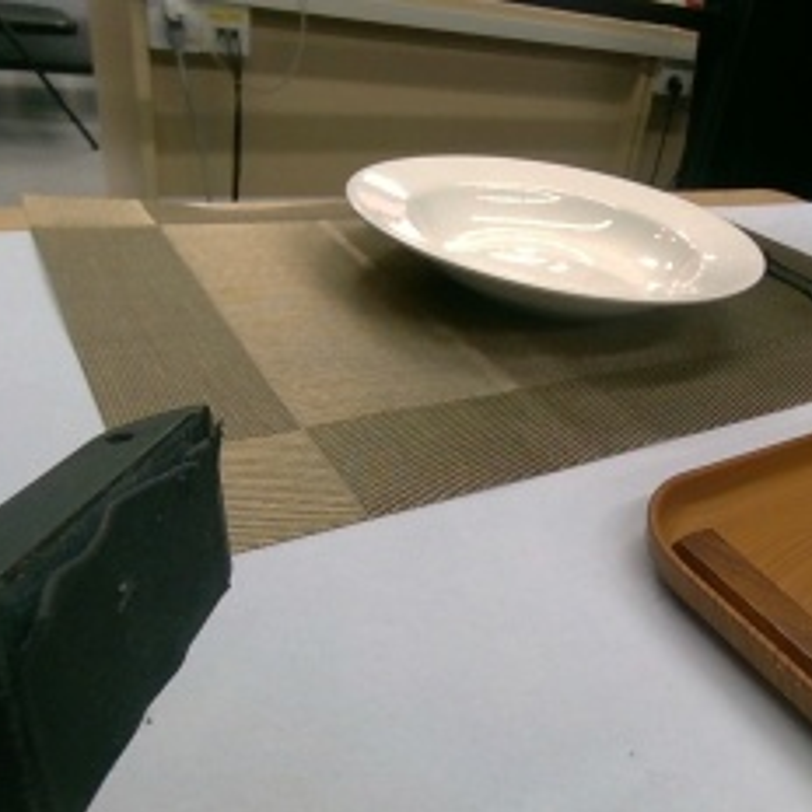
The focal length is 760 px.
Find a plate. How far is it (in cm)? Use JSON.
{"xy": [565, 239], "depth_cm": 44.4}
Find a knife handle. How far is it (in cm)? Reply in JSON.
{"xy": [761, 603], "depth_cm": 19.6}
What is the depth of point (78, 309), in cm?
29.6
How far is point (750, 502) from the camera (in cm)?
25.6
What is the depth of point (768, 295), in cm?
45.3
